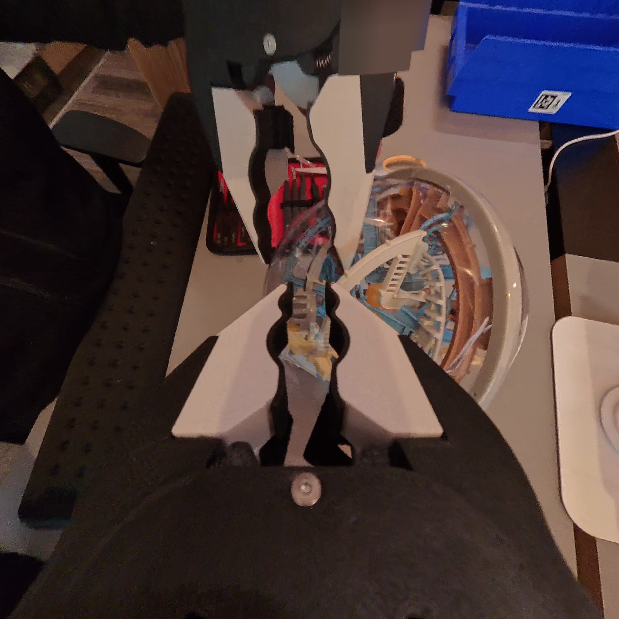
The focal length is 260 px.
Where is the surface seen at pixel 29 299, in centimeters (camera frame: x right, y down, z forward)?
(-25.9, -0.9, 24.0)

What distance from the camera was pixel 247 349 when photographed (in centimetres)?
8.7

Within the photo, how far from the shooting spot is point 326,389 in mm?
302

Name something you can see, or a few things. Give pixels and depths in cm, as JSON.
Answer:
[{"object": "red tool case", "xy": [278, 214], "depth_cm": 37.6}, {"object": "white base plate", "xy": [589, 418], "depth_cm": 28.3}, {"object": "blue bin", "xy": [535, 57], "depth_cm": 35.0}]

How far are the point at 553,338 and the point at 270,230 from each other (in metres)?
0.358

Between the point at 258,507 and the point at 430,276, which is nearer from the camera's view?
the point at 258,507

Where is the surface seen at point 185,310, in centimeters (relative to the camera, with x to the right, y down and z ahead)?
(-16.1, 0.2, 33.7)

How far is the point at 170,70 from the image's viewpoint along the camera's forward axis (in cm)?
64.7

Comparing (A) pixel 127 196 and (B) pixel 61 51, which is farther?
(B) pixel 61 51

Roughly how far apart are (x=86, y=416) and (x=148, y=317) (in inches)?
4.70

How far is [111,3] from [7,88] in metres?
0.120

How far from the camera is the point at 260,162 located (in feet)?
0.512

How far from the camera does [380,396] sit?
2.83 inches

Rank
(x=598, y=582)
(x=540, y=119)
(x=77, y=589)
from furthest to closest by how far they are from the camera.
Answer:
(x=540, y=119) > (x=598, y=582) > (x=77, y=589)

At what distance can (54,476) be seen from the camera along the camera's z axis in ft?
0.845

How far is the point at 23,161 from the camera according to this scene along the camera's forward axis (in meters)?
0.239

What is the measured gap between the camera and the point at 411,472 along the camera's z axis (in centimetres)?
5.2

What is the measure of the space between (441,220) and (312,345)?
0.113m
